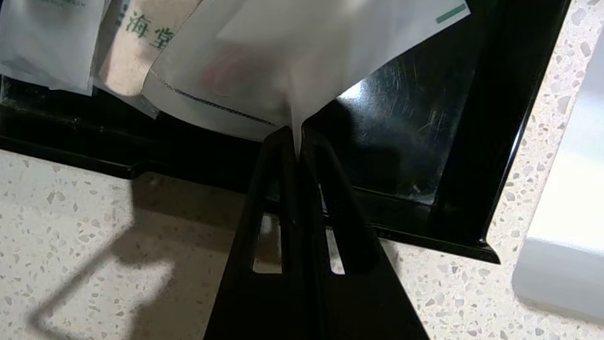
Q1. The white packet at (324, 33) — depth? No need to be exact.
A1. ~0.13m

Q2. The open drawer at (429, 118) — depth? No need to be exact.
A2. ~0.19m

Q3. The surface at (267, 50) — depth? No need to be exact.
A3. ~0.13m

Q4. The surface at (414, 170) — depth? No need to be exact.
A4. ~0.19m

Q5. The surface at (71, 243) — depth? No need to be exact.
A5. ~0.20m

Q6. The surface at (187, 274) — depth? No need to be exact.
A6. ~0.20m

